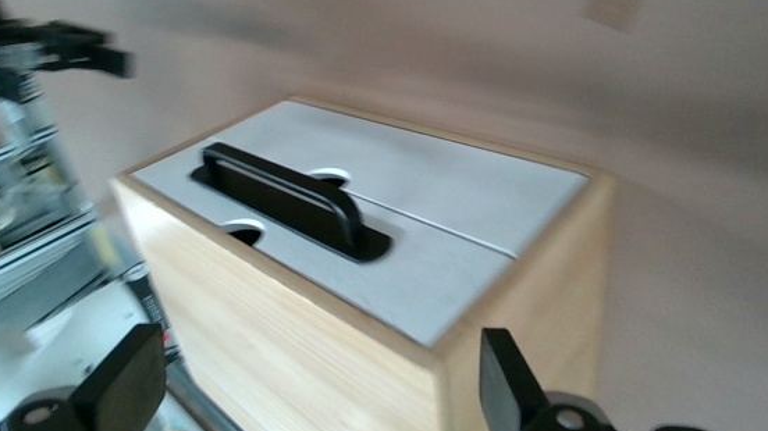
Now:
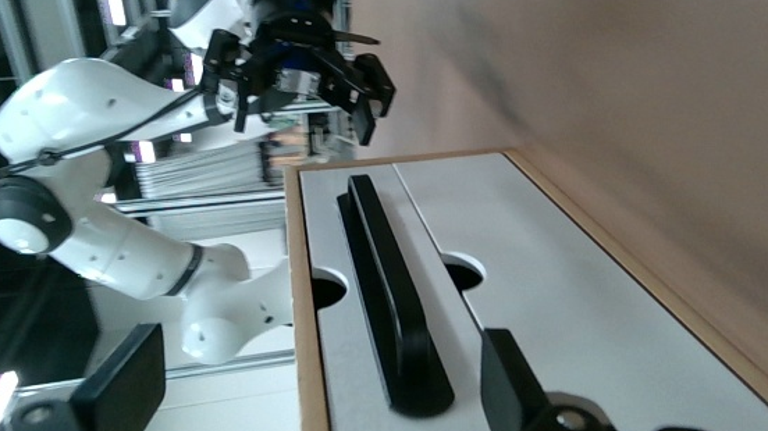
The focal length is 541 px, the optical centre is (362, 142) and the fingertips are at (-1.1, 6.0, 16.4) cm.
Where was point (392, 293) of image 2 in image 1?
[319, 193]
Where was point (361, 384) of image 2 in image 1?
[328, 264]
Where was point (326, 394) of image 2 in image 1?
[311, 281]
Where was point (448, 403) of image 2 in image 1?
[388, 242]
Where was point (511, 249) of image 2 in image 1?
[350, 152]
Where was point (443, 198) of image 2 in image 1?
[273, 143]
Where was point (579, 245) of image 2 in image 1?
[389, 132]
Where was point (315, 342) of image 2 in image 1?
[272, 262]
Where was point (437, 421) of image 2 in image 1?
[391, 253]
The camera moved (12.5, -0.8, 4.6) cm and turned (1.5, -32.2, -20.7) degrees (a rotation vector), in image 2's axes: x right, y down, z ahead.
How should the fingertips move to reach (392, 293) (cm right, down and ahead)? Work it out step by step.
Match in image 1: (319, 193)
Lens distortion: small
Without the rotation = (319, 193) rotated by (-1.5, 32.2, 20.7) degrees = (617, 253)
Parallax in x = 617 − 392 = 225 px
Pixels from centre = 617 − 362 = 255 px
Depth = (focal length × move right − pixels from centre × move ahead) / parallax = (541 × 12.5 − 255 × 4.6) / 225 = (6762.5 − 1173) / 225 = 5589.5 / 225 = 24.8 cm
Right of the camera = (x − centre x) × depth / focal length = (392 − 362) × 24.8 / 541 = 1.4 cm
Down from the camera = (y − centre y) × depth / focal length = (293 − 142) × 24.8 / 541 = 6.9 cm
From the fingertips = (right, down, depth) − fingertips = (1.4, 6.9, 24.8) − (-1.1, 6.0, 16.4) = (2.5, 0.9, 8.4) cm
If I closed now, would that point be between the fingertips? no
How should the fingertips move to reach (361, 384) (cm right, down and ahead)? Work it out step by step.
Match in image 1: (328, 264)
Lens distortion: small
Without the rotation = (328, 264) rotated by (-1.5, 32.2, 20.7) degrees = (597, 331)
Parallax in x = 597 − 361 = 236 px
Pixels from centre = 597 − 362 = 235 px
Depth = (focal length × move right − pixels from centre × move ahead) / parallax = (541 × 12.5 − 235 × 4.6) / 236 = (6762.5 − 1081) / 236 = 5681.5 / 236 = 24.1 cm
Right of the camera = (x − centre x) × depth / focal length = (361 − 362) × 24.1 / 541 = 0.0 cm
Down from the camera = (y − centre y) × depth / focal length = (384 − 142) × 24.1 / 541 = 10.8 cm
From the fingertips = (right, down, depth) − fingertips = (0.0, 10.8, 24.1) − (-1.1, 6.0, 16.4) = (1.1, 4.8, 7.7) cm
If I closed now, would that point be between the fingertips? no
